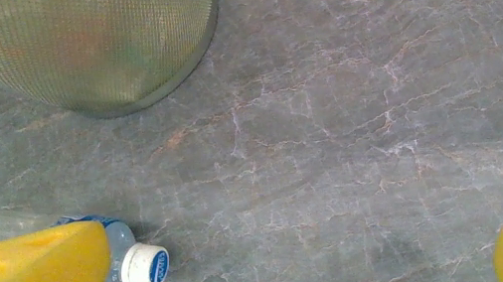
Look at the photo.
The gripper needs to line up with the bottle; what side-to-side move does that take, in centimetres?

11.8cm left

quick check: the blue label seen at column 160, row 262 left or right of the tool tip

Left

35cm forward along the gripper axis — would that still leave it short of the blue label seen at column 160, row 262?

No

